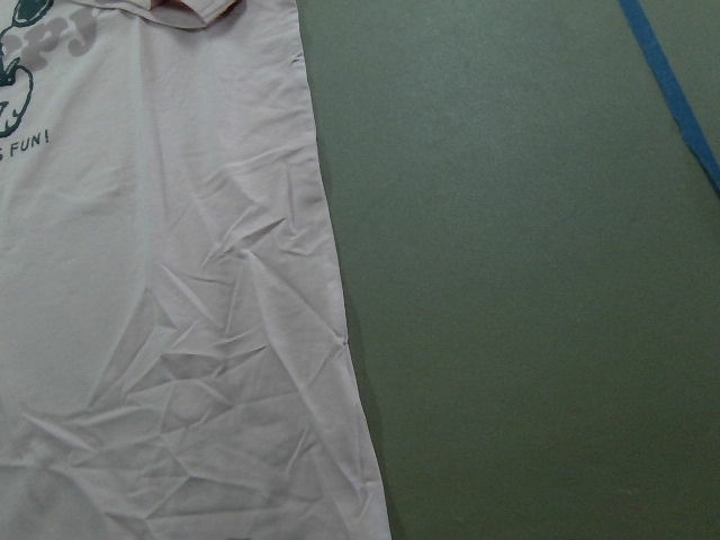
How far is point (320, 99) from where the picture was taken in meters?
0.316

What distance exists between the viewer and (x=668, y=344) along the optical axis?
0.240 metres

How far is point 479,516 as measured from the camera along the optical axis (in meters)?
0.238

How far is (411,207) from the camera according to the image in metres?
0.285

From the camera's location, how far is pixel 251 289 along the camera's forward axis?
29.1 cm

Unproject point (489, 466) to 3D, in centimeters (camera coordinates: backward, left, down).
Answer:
(-24.2, -6.0, 9.2)

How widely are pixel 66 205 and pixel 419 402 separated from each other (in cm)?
25.3

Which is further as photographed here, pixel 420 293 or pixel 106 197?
pixel 106 197

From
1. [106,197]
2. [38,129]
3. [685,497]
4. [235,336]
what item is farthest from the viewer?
[38,129]

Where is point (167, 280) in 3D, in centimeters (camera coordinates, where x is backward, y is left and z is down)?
(-30.3, 11.3, 0.7)

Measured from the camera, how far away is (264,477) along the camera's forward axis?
26.2 centimetres

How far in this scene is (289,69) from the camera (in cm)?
32.7

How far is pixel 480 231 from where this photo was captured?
0.897ft

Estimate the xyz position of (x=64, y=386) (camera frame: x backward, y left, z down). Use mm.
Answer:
(-298, 170, 68)

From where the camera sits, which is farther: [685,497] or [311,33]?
[311,33]

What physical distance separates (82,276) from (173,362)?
0.086m

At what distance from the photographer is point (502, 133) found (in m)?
0.285

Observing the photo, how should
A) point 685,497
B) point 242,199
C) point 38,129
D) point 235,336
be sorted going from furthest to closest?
1. point 38,129
2. point 242,199
3. point 235,336
4. point 685,497

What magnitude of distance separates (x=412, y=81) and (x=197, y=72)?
0.467 feet

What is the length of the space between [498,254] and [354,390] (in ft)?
0.333

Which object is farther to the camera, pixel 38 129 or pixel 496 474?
pixel 38 129

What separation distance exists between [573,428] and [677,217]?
0.377ft

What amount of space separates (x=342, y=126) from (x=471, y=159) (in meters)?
0.079
